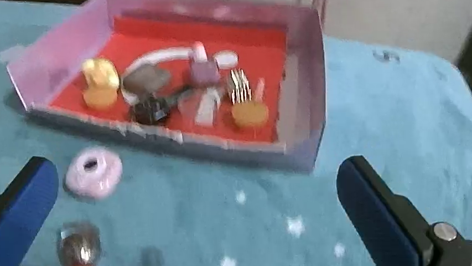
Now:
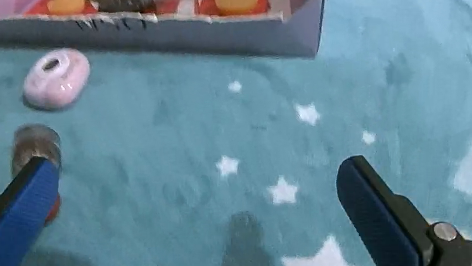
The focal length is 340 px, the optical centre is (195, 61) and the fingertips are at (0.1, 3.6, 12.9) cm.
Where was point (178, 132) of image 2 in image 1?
[192, 232]
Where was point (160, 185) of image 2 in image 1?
out of view
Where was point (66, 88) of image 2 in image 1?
[103, 187]
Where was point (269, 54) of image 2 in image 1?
[272, 168]
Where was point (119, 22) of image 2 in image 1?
[150, 136]
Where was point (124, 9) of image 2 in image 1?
[153, 117]
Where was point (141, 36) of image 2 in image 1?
[166, 144]
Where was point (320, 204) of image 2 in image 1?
out of view
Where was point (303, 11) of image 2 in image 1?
[304, 144]
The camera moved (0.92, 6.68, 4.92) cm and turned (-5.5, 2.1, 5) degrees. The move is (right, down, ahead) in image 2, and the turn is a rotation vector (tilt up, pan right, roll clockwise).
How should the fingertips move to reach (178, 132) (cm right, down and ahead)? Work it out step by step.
Match in image 1: (192, 232)
Lens distortion: too large to triangulate
Depth by eye ≈ 20.4 cm
Right of the camera = (x - centre x) × depth / focal length = (178 - 195) × 20.4 / 340 = -1.0 cm
Down from the camera = (y - centre y) × depth / focal length = (132 - 61) × 20.4 / 340 = 4.3 cm
Offset = (right, down, depth) - fingertips = (-1.0, 4.3, 20.4) - (0.1, 3.6, 12.9) = (-1.1, 0.7, 7.5) cm
If I closed now, would that point be between the fingertips? no
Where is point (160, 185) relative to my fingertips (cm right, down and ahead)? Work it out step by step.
Match in image 1: out of view, so can't triangulate
Depth by eye ≈ 17.4 cm
Right of the camera ≈ -1.9 cm
Down from the camera ≈ 6.7 cm
Offset = (right, down, depth) - fingertips = (-1.9, 6.7, 17.4) - (0.1, 3.6, 12.9) = (-2.0, 3.1, 4.5) cm
If I closed now, would that point be between the fingertips? no
